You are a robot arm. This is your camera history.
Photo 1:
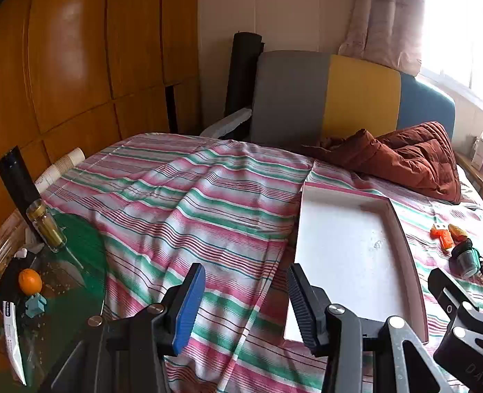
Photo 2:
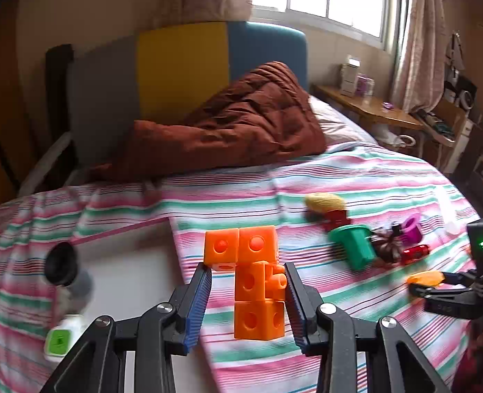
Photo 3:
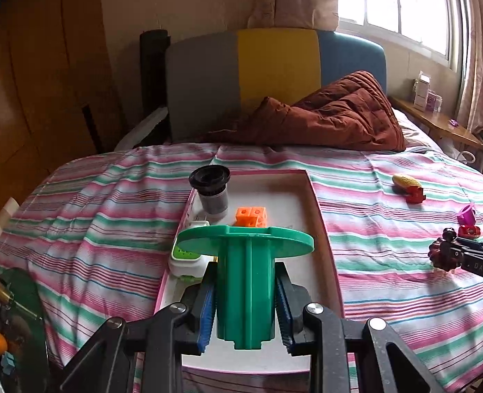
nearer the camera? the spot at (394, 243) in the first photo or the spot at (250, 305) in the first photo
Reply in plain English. The spot at (250, 305) in the first photo is closer.
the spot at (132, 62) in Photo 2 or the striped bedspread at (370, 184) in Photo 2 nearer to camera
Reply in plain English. The striped bedspread at (370, 184) in Photo 2, I think.
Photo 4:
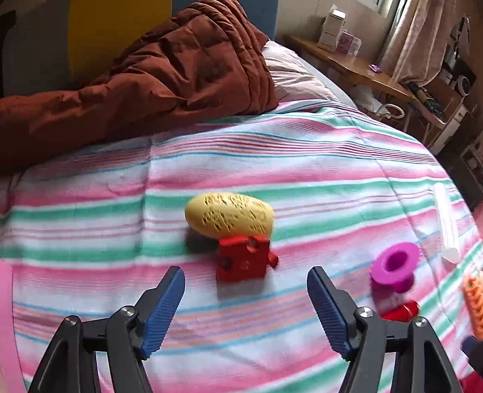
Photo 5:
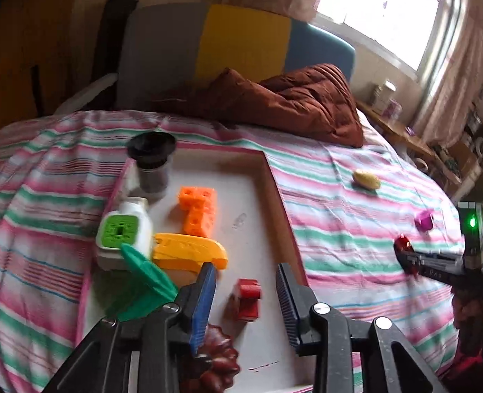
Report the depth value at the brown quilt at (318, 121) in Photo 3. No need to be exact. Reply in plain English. About 0.44 metres from the camera.
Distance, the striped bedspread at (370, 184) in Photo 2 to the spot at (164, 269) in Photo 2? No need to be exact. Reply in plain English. They're about 0.43 metres apart.
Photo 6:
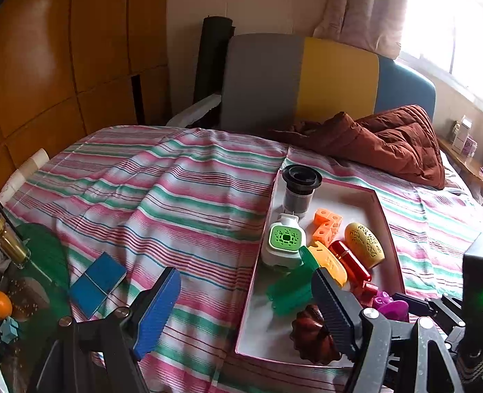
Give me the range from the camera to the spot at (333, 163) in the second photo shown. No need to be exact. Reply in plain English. Approximately 0.44 metres.
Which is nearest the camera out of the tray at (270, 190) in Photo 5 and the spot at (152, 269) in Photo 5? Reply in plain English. The spot at (152, 269) in Photo 5 is closer to the camera.
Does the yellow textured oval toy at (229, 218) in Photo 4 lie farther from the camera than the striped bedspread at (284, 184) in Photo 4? No.
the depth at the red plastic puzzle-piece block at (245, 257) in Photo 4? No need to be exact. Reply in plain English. Approximately 0.15 metres.
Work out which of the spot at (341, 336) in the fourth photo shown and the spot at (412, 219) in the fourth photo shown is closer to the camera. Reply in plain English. The spot at (341, 336) in the fourth photo shown is closer.
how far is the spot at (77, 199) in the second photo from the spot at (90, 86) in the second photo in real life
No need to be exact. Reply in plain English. It's about 0.67 metres.
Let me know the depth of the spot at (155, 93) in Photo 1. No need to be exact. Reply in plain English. Maybe 1.02 metres.
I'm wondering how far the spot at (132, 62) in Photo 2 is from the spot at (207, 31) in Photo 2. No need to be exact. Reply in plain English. ~0.33 metres
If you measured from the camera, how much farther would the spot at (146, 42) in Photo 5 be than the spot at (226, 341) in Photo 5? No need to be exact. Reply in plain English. Looks like 0.57 metres.
